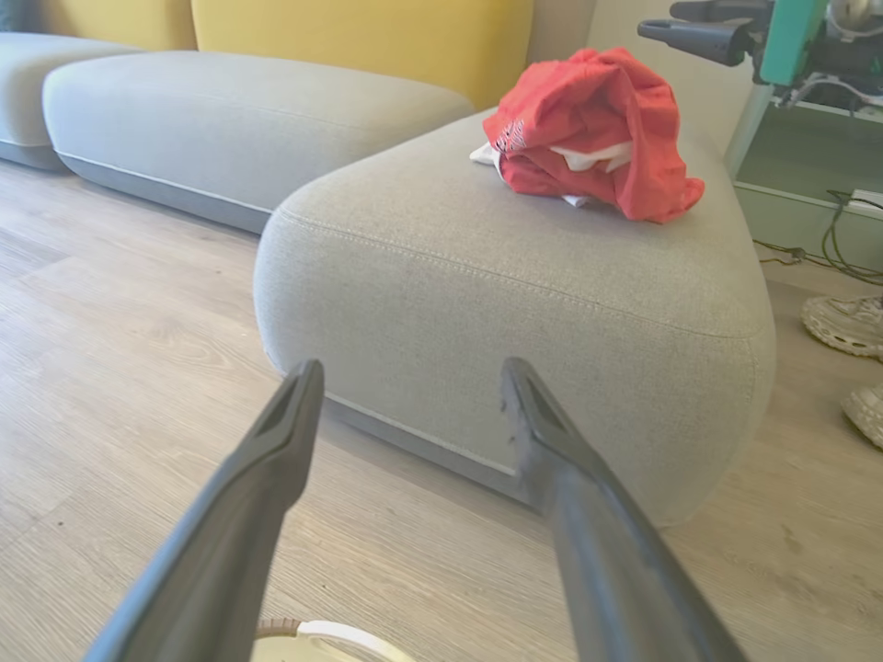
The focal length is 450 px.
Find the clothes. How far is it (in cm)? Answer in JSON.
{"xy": [590, 130], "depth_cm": 44.7}
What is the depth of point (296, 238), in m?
0.521
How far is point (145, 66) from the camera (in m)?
1.262
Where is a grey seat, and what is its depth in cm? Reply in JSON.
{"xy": [485, 277], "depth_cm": 44.5}
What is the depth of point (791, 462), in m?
0.732
